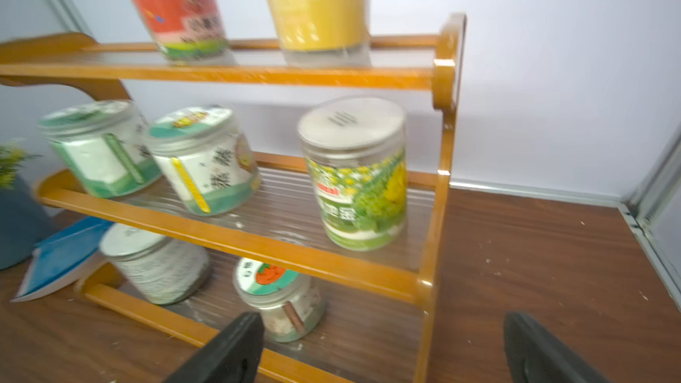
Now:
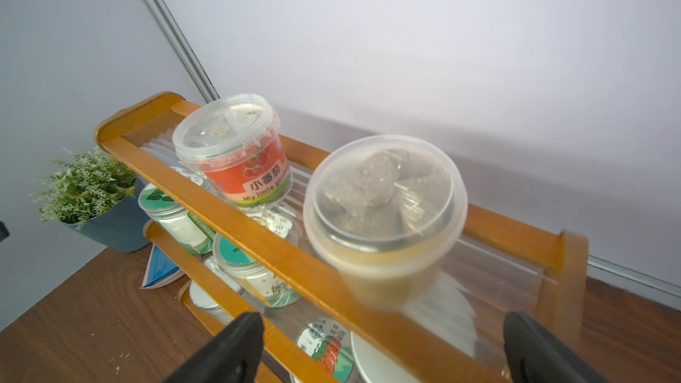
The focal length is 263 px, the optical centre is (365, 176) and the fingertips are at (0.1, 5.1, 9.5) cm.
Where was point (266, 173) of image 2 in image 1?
[206, 17]
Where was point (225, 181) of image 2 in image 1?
[162, 12]
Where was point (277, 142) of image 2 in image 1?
out of view
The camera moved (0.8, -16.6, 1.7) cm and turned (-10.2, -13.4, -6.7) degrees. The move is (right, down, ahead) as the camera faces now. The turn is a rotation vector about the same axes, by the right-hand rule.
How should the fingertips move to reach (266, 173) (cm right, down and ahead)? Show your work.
Match in image 1: (206, 17)
Lens distortion: small
Corrected for the turn = (206, 17) rotated by (10.2, 13.4, 6.7) degrees = (288, -49)
Parallax in y = -49 - 173 = -222 px
Pixels from centre = -49 - 176 = -225 px
Depth = (focal length * move down - pixels from centre * move ahead) / parallax = (263 * (-16.6) - (-225) * 1.7) / (-222) = (-4365.8 - (-382.5)) / (-222) = -3983.3 / (-222) = 17.9 cm
Right of the camera = (x - centre x) * depth / focal length = (266 - 365) * 17.9 / 263 = -6.7 cm
Down from the camera = (y - centre y) * depth / focal length = (173 - 176) * 17.9 / 263 = -0.2 cm
Offset = (right, down, depth) - fingertips = (-6.7, -0.2, 17.9) - (0.1, 5.1, 9.5) = (-6.8, -5.3, 8.4) cm
If I closed now, would that point be between the fingertips? no
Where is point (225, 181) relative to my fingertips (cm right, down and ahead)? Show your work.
Match in image 1: (162, 12)
Lens distortion: small
Corrected for the turn = (162, 12) rotated by (10.2, 13.4, 6.7) degrees = (249, -52)
Parallax in y = -52 - 181 = -233 px
Pixels from centre = -52 - 176 = -228 px
Depth = (focal length * move down - pixels from centre * move ahead) / parallax = (263 * (-16.6) - (-228) * 1.7) / (-233) = (-4365.8 - (-387.6)) / (-233) = -3978.2 / (-233) = 17.1 cm
Right of the camera = (x - centre x) * depth / focal length = (225 - 365) * 17.1 / 263 = -9.1 cm
Down from the camera = (y - centre y) * depth / focal length = (181 - 176) * 17.1 / 263 = 0.3 cm
Offset = (right, down, depth) - fingertips = (-9.1, 0.3, 17.1) - (0.1, 5.1, 9.5) = (-9.2, -4.8, 7.6) cm
If I closed now, would that point be between the fingertips? no
